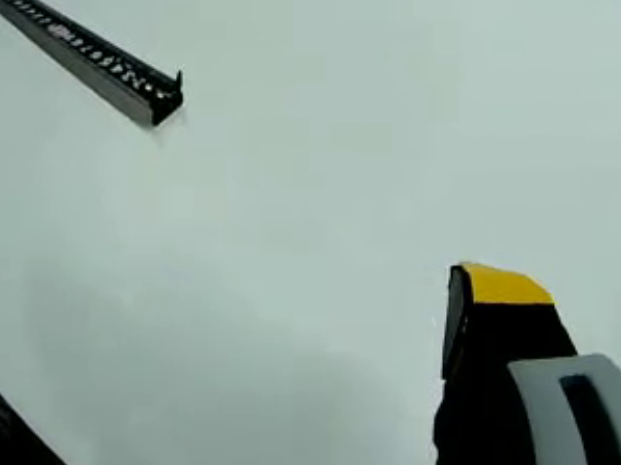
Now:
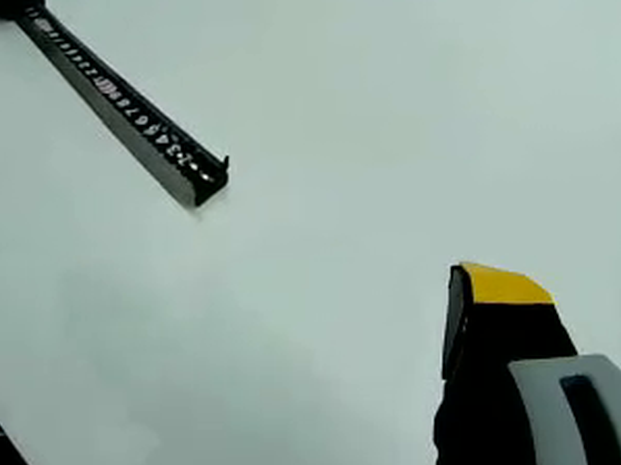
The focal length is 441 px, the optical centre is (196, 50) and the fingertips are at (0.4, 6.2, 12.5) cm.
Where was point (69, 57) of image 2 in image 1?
[22, 11]
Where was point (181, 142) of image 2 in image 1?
[135, 68]
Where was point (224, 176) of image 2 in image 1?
[179, 94]
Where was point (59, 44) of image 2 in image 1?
[12, 2]
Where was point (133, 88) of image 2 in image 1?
[86, 29]
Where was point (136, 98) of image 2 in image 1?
[89, 37]
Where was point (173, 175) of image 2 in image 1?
[129, 97]
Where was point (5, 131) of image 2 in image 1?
out of view
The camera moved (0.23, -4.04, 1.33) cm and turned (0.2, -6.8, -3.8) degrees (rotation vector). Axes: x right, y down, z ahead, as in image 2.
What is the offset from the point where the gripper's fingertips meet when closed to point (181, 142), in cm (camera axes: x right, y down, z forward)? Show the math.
In image 1: (135, 68)
Lens distortion: small
Corrected for the turn = (135, 68) rotated by (-0.2, 6.8, 3.8) degrees = (187, 67)
Disparity in y = 67 − 142 = -75 px
Pixels from centre = 67 − 50 = 17 px
Depth = (focal length × move down − pixels from centre × move ahead) / disparity = (441 × (-4.04) − 17 × 1.33) / (-75) = (-1781.64 − 22.61) / (-75) = -1804.25 / (-75) = 24.1 cm
Right of the camera = (x − centre x) × depth / focal length = (181 − 196) × 24.1 / 441 = -0.8 cm
Down from the camera = (y − centre y) × depth / focal length = (142 − 50) × 24.1 / 441 = 5.0 cm
Offset = (right, down, depth) − fingertips = (-0.8, 5.0, 24.1) − (0.4, 6.2, 12.5) = (-1.2, -1.2, 11.6) cm
Would the fingertips close on that exact spot? no
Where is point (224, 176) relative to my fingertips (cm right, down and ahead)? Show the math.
In image 1: (179, 94)
Lens distortion: small
Corrected for the turn = (179, 94) rotated by (-0.2, 6.8, 3.8) degrees = (228, 96)
Disparity in y = 96 − 176 = -80 px
Pixels from centre = 96 − 50 = 46 px
Depth = (focal length × move down − pixels from centre × move ahead) / disparity = (441 × (-4.04) − 46 × 1.33) / (-80) = (-1781.64 − 61.18) / (-80) = -1842.82 / (-80) = 23.0 cm
Right of the camera ≈ 1.5 cm
Down from the camera ≈ 6.8 cm
Offset = (right, down, depth) − fingertips = (1.5, 6.8, 23.0) − (0.4, 6.2, 12.5) = (1.1, 0.6, 10.5) cm
Would the fingertips close on that exact spot? no
